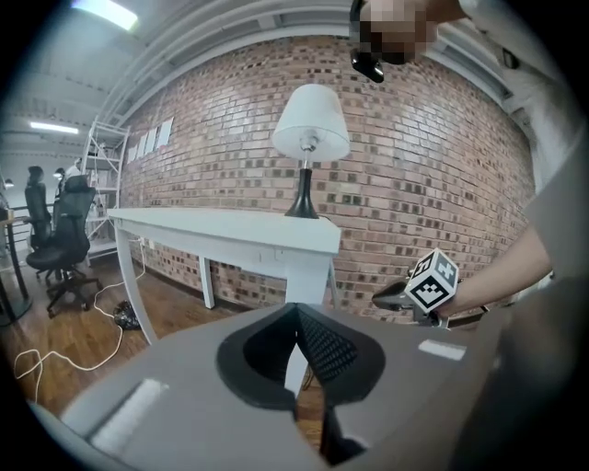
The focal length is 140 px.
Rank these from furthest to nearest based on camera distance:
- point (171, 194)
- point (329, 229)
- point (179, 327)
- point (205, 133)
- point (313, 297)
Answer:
point (171, 194), point (205, 133), point (179, 327), point (313, 297), point (329, 229)

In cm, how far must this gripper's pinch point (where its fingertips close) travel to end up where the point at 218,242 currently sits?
14.5

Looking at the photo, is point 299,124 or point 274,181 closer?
point 299,124

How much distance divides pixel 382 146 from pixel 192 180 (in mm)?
1271

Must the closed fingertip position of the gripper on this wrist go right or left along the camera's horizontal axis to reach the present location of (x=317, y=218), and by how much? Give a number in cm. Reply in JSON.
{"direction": "right", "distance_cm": 6.0}

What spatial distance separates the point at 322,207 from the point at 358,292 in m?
0.550

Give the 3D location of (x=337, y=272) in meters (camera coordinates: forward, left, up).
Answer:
(0.768, -0.253, -0.219)

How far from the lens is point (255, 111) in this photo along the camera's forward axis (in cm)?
71.0

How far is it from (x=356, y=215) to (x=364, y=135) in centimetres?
46.4

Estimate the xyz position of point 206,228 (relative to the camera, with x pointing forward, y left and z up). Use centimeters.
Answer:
(16.3, 11.3, 0.8)

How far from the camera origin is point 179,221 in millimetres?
176

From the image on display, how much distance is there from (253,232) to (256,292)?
33.83 inches

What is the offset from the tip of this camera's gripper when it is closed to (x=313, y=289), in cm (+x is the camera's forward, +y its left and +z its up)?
(5.8, -1.7, -1.5)

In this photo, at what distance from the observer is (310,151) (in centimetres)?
34.5

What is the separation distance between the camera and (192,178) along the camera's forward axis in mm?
858

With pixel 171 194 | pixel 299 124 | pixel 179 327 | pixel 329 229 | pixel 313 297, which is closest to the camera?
pixel 329 229

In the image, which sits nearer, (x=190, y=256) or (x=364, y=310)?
(x=364, y=310)

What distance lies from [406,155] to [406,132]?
0.538 ft

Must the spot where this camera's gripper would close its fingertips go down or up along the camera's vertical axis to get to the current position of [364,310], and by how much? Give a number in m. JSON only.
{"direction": "down", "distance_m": 0.432}

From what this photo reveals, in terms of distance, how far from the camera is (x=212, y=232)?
162 mm

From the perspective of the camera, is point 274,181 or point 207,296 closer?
point 274,181

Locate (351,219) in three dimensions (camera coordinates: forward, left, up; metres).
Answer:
(0.715, -0.310, 0.084)

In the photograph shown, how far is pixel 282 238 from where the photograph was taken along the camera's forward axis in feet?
0.467

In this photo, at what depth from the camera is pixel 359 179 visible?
676 millimetres

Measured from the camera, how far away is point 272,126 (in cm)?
70.9

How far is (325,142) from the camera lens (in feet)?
0.965

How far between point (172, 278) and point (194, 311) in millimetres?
488
